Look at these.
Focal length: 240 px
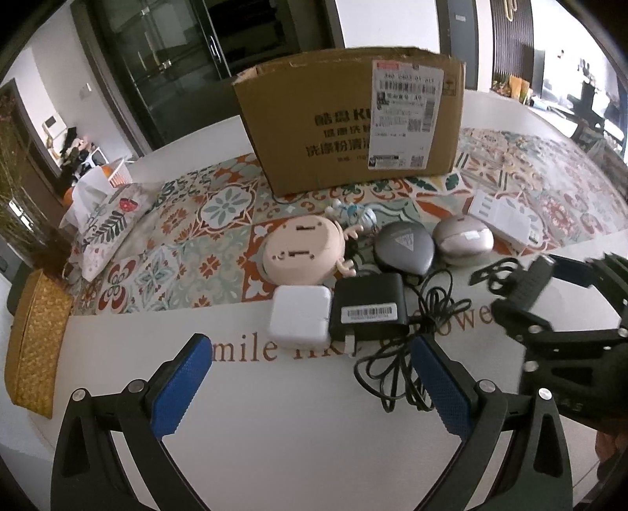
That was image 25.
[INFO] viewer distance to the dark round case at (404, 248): 7.2 inches.
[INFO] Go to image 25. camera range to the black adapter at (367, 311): 6.2 inches.
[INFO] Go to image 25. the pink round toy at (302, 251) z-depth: 7.6 inches.
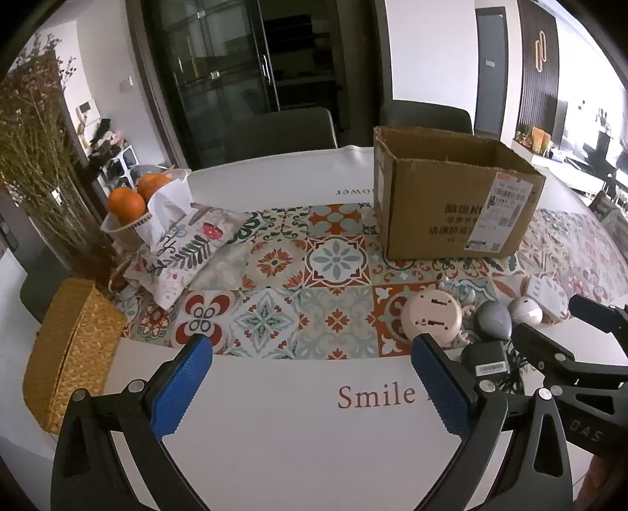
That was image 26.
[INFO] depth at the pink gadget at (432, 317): 9.3 inches.
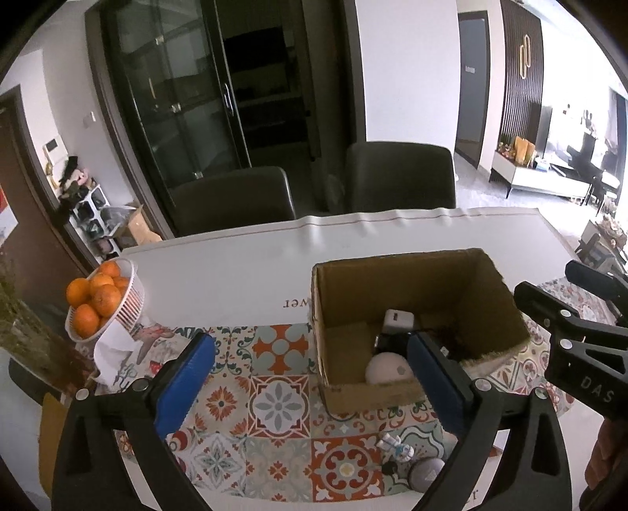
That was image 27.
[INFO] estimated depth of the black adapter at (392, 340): 12.9 inches.
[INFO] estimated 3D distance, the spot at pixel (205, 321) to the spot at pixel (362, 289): 12.1 inches.
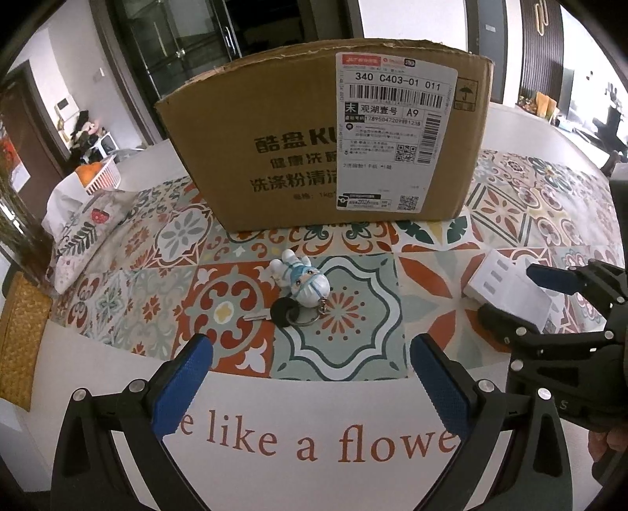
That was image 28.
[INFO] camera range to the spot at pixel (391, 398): 5.2 inches.
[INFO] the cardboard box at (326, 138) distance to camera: 5.8 inches.
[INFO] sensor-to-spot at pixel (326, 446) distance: 4.8 inches.
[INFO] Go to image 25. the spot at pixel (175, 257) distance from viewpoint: 10.9 inches.
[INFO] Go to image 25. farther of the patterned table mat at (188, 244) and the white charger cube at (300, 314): The patterned table mat.
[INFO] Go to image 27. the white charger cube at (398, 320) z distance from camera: 12.9 inches.
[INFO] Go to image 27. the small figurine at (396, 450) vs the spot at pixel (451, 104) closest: The small figurine at (396, 450).
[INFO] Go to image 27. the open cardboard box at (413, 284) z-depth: 12.2 inches.
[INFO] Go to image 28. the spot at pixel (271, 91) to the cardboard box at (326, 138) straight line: 1.9 inches.
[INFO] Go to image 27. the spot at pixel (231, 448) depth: 10.5 inches.
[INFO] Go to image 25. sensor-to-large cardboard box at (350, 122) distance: 8.2 inches.
